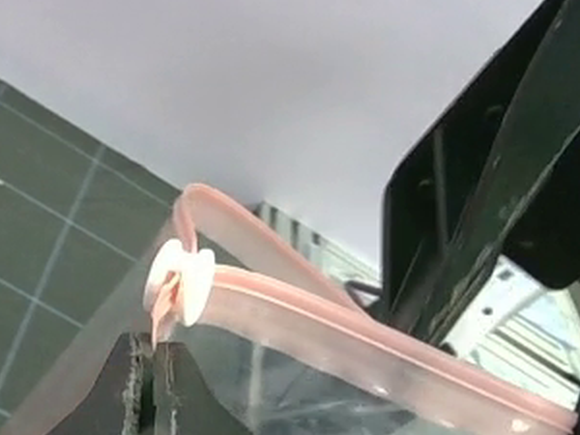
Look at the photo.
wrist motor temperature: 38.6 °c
Query: how far away is the white slider @ (182, 283) from the spot at pixel (173, 80)
Result: 64.6 cm
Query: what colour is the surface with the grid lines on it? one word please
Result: green
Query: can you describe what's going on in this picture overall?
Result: a dark gripper is at the bottom edge, right by a white slider on a clear plastic bag with pink edging. the bag is over a dark green surface with a pale grid, and there's a plain whitish area behind it. some black parts and a pale, slotted object show up on the right.
Query: Please report the distance between the lens and the spot at pixel (546, 246).
Result: 22.7 cm
Query: Is the spot at pixel (316, 343) nearer the camera than the spot at pixel (173, 80) is? (yes/no)
Result: Yes
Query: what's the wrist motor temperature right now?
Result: 38.6 °c
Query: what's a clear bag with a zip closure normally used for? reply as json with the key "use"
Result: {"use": "storing things and keeping them sealed inside"}
Query: Depth to the white slider @ (182, 283), please.
Result: 14.9 cm
